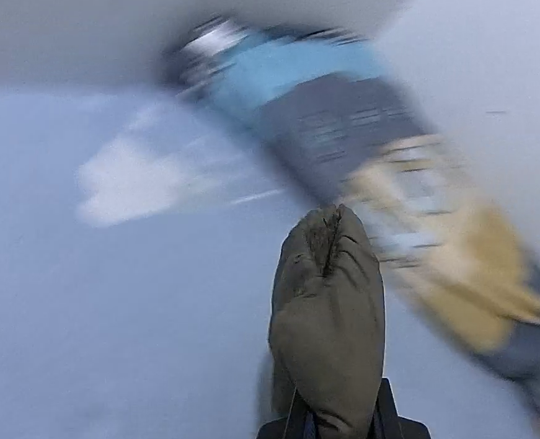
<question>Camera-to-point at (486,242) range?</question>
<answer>476 millimetres.</answer>
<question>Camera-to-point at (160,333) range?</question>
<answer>251 millimetres.</answer>
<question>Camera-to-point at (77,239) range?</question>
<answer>270 millimetres.</answer>
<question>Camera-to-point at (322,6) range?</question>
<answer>680 millimetres.</answer>
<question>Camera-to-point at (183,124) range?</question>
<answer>477 millimetres.</answer>
